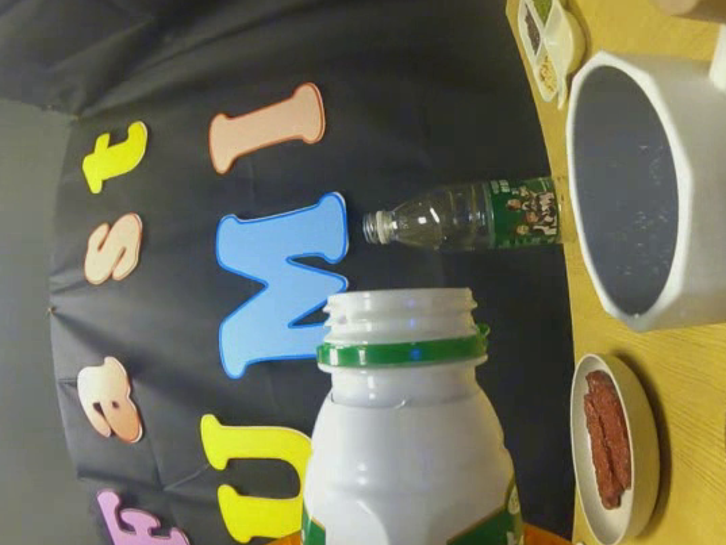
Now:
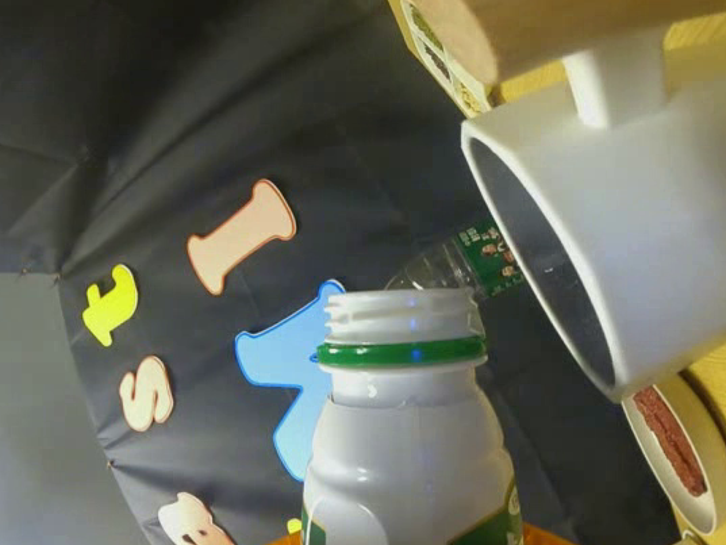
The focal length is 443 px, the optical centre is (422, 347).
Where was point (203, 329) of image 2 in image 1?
[194, 201]
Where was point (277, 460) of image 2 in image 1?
[216, 349]
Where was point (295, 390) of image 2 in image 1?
[260, 284]
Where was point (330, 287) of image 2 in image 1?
[333, 200]
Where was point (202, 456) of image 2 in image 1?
[144, 325]
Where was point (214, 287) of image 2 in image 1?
[221, 166]
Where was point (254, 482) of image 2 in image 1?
[185, 365]
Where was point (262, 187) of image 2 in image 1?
[306, 89]
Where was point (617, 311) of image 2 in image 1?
[698, 232]
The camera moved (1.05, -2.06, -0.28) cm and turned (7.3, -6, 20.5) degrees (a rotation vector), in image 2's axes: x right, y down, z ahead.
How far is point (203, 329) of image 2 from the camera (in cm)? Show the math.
In image 1: (194, 201)
Lens distortion: too large to triangulate
Depth ≈ 88.3 cm
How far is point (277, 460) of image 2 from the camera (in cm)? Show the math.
In image 1: (216, 349)
Lens distortion: too large to triangulate
Depth ≈ 86.6 cm
